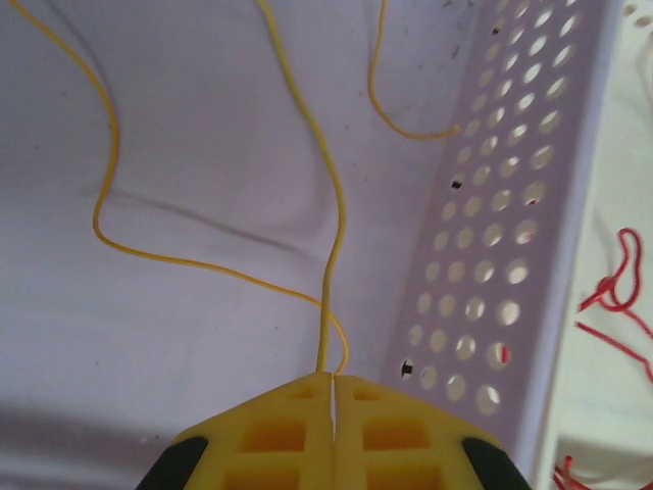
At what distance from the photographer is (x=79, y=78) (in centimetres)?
15.6

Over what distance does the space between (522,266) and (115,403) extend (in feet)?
0.518

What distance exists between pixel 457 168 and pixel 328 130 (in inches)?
2.56

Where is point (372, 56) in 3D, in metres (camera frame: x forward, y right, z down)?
(0.202, 0.024, -0.096)

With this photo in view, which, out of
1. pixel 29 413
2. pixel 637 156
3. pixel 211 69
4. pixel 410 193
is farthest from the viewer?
pixel 637 156

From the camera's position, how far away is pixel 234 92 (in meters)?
0.177

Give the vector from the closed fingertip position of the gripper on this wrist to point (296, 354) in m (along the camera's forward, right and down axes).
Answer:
(0.084, -0.014, 0.013)

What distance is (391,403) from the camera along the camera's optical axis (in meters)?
0.076

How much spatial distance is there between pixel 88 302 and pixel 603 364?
0.278 meters

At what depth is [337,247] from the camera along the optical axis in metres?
0.188

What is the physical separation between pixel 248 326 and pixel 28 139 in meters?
0.110

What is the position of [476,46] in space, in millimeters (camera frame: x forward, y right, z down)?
(216, 82, -108)

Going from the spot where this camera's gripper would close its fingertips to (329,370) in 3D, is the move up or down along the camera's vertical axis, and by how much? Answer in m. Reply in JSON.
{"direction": "down", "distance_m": 0.021}

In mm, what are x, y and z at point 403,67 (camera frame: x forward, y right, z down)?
(208, 41, -93)

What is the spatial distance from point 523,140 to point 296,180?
0.316 feet

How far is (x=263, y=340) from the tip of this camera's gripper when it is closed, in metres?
0.084

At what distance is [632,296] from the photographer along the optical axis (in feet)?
0.822

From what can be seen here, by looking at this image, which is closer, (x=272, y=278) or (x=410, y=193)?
(x=272, y=278)

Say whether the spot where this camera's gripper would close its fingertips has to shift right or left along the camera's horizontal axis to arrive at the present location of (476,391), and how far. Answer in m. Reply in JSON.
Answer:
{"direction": "right", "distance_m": 0.051}

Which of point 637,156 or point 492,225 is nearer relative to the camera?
point 492,225

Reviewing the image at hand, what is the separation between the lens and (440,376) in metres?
0.154

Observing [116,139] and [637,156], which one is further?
[637,156]

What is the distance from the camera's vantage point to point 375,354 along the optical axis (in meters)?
0.190

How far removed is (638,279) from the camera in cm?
25.3

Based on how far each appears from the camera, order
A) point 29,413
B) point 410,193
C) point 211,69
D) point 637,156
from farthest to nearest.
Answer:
point 637,156 → point 410,193 → point 211,69 → point 29,413

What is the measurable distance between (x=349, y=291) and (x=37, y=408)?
0.129 metres

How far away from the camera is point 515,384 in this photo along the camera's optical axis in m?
0.125
